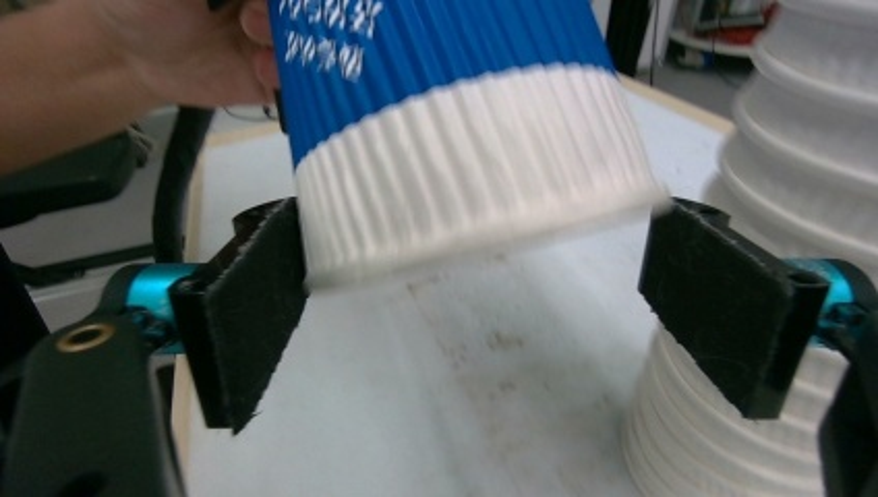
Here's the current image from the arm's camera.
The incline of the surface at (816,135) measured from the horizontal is 89 deg.
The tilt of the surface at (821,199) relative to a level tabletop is 89 deg.
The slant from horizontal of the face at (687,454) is 89 deg.
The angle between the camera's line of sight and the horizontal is 38 deg.
